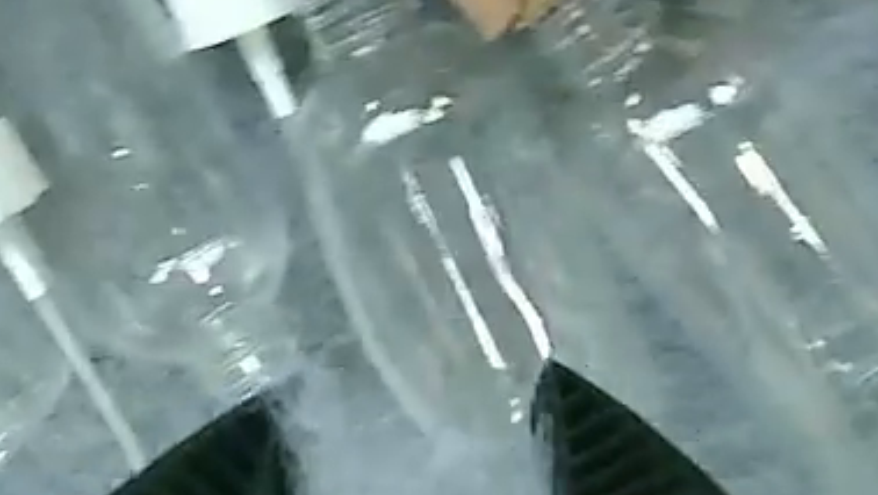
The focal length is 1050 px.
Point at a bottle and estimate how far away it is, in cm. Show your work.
Location: (746, 219)
Endpoints: (682, 317), (858, 158)
Size in the image = √((858 − 682)² + (317 − 158)²) = 237 px
Real size ≈ 4.5 cm
Depth = focal length × real size / size in the image = 1050 × 4.5 / 237 = 19.9 cm
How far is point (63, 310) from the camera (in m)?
0.219
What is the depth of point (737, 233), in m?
0.208
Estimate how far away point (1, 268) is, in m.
0.215
